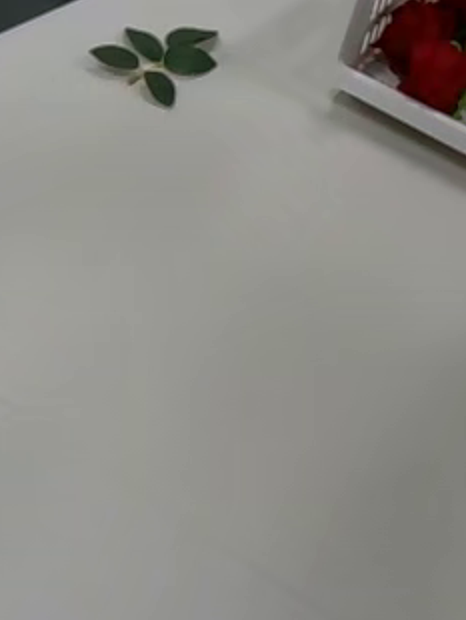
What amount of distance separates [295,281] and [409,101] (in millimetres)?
249

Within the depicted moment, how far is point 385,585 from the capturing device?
442 millimetres

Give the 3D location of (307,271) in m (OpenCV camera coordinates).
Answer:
(0.057, -0.030, 0.595)

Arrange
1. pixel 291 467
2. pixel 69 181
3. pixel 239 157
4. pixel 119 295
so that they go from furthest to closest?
1. pixel 239 157
2. pixel 69 181
3. pixel 119 295
4. pixel 291 467

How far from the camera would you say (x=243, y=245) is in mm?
597

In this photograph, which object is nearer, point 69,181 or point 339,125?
point 69,181

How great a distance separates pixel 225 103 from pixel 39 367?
33.9 centimetres

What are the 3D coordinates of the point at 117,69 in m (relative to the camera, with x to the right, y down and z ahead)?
(-0.105, -0.220, 0.709)

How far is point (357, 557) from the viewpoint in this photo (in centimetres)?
45.0

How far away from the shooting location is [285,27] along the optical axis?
84.2 cm

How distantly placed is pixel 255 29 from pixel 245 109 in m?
0.15

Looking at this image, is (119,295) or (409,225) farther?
(409,225)

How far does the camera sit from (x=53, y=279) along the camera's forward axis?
534 millimetres

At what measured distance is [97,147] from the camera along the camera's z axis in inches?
24.95

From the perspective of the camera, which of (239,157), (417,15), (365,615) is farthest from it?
(417,15)

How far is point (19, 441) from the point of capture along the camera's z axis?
1.486ft

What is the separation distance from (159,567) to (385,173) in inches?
16.52

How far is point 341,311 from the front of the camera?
575mm

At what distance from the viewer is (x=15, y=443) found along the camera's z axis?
0.45 metres

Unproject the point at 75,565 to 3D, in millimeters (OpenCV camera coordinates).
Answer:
(-79, 128, 415)

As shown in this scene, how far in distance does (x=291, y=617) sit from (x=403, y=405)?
0.17 metres

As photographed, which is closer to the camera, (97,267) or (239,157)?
(97,267)

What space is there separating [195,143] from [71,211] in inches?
5.54
